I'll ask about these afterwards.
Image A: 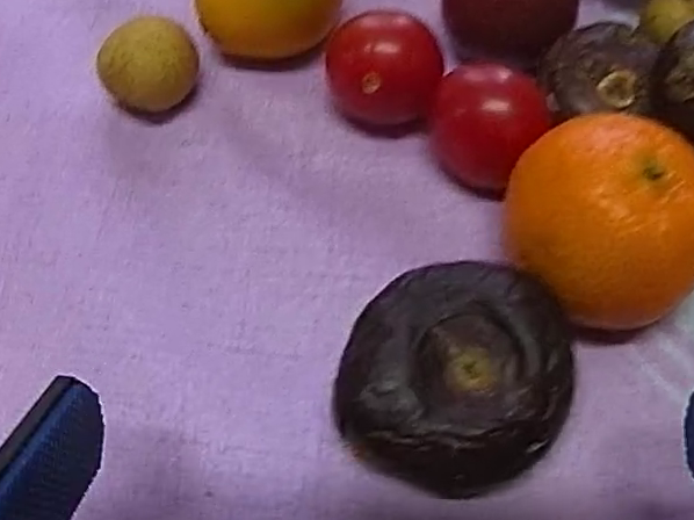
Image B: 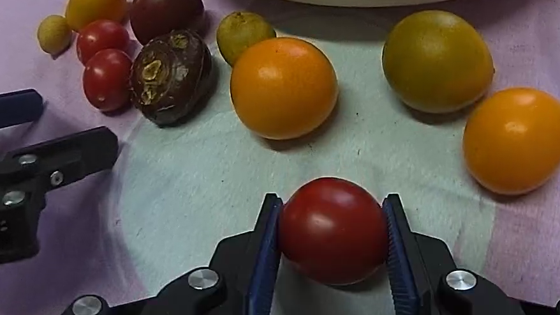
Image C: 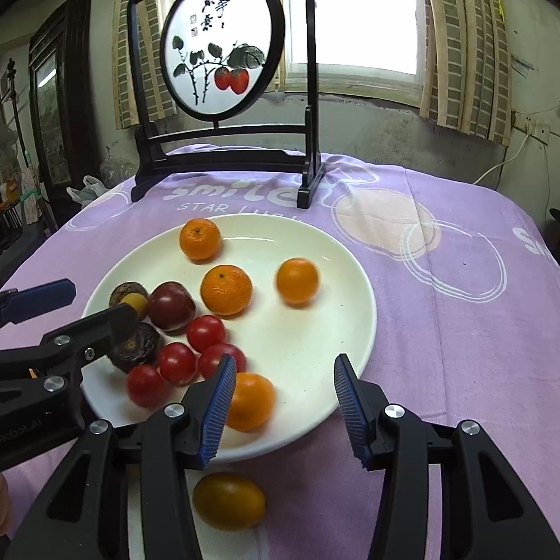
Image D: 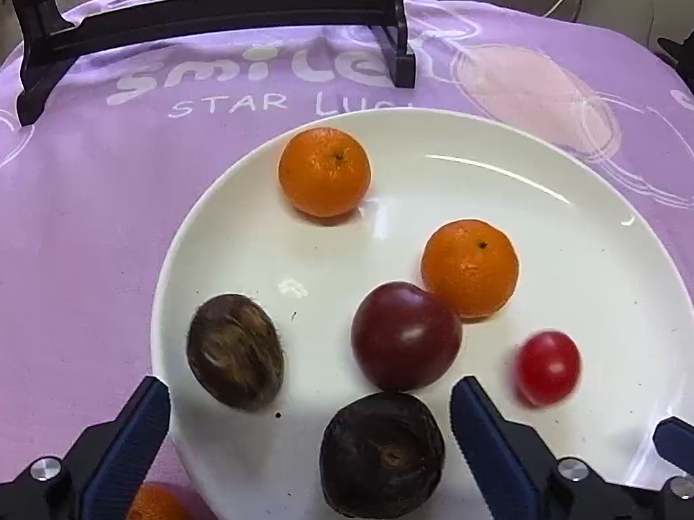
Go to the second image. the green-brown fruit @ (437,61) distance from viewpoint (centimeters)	12.9
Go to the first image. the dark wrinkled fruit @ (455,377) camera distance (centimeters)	12.2
